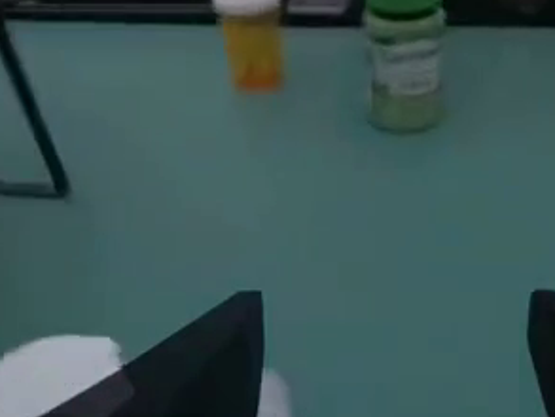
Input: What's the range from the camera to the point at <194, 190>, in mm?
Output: ~357 millimeters
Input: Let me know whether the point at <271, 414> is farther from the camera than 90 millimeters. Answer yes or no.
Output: yes
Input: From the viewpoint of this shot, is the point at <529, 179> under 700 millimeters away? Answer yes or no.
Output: yes
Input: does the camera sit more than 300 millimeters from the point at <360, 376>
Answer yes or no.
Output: no
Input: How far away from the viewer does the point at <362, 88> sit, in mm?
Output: ~434 millimeters
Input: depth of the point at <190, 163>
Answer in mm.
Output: ~380 millimeters
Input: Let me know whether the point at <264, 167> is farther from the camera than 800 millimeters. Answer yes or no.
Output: no
